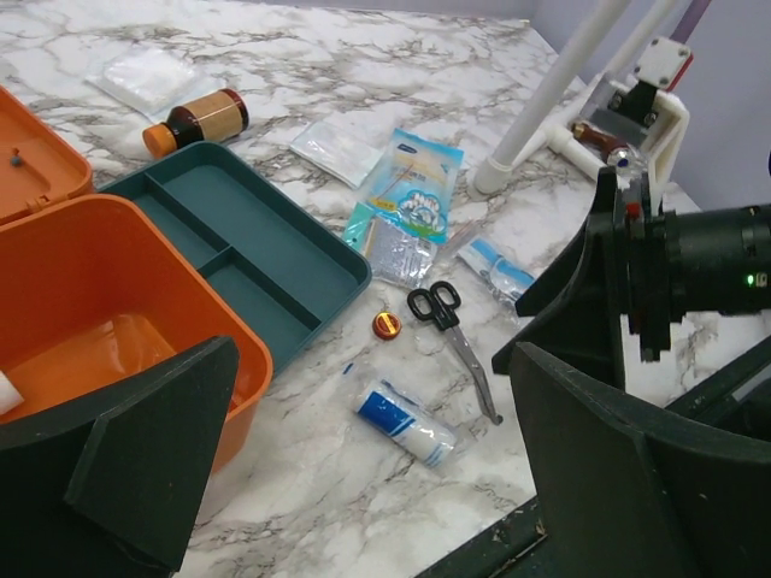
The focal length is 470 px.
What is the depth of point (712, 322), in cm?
60.6
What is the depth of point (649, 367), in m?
0.522
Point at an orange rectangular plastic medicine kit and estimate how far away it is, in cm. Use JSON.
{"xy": [103, 300], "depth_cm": 33.5}
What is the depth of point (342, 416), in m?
0.379
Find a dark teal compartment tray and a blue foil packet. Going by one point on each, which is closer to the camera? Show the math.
Dark teal compartment tray: at (284, 273), depth ≈ 42.9 cm
Blue foil packet: at (413, 187), depth ≈ 52.8 cm
Comparison: 42.9 < 52.8
Closer: dark teal compartment tray
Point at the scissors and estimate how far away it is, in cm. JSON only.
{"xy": [442, 300], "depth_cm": 46.3}
